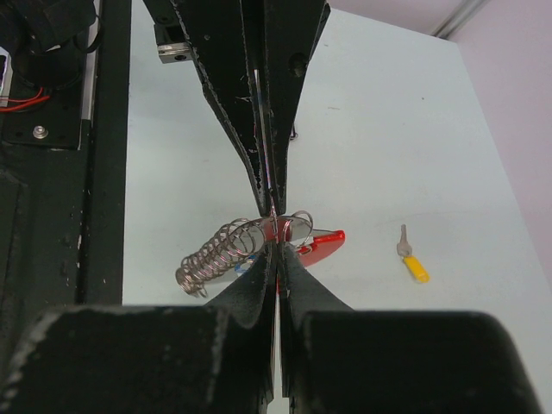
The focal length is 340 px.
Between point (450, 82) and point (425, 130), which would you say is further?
point (450, 82)

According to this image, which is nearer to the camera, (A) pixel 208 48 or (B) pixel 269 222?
(A) pixel 208 48

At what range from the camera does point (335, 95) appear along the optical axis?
1.866 feet

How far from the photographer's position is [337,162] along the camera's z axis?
1.706 feet

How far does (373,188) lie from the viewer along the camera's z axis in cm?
52.9

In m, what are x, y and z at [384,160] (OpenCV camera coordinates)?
(0.173, -0.080, 0.559)

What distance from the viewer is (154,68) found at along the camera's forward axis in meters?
0.460

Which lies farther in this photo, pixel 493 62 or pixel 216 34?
pixel 493 62

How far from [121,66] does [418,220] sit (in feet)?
1.612

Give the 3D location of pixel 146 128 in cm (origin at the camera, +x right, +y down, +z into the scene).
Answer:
(-16.9, -10.2, 42.5)

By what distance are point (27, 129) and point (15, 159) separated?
37 mm

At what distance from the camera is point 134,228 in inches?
14.92

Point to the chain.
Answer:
(216, 252)

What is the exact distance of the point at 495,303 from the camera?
0.539 m

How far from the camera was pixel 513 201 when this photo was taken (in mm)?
647

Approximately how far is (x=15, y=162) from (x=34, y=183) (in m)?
0.030

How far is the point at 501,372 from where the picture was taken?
0.100 feet

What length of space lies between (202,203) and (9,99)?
0.238 meters
